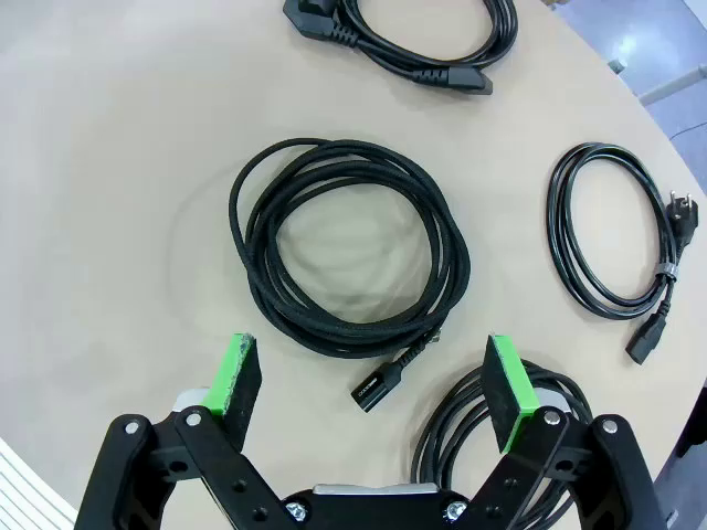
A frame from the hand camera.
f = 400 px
Prompt: Depth reading at the spot at (599, 136) in cm? Digits only.
Response: 29.2

Prompt: How far is the spot at (133, 61) from where the picture was taken in cm? Digits only.
Response: 23.0

Prompt: What distance is the spot at (434, 192) from the camera at in cm? Digits only.
Response: 24.4

Prompt: What's the distance from my viewpoint to the spot at (442, 224) in cm? Digits only.
Response: 24.8

Prompt: Figure out the depth difference between the spot at (549, 330) and the closer spot at (78, 351)
In cm, please. Digits only.
Response: 5.5

Prompt: What's the depth of the spot at (312, 465) in this frame in cm? Digits only.
Response: 24.4

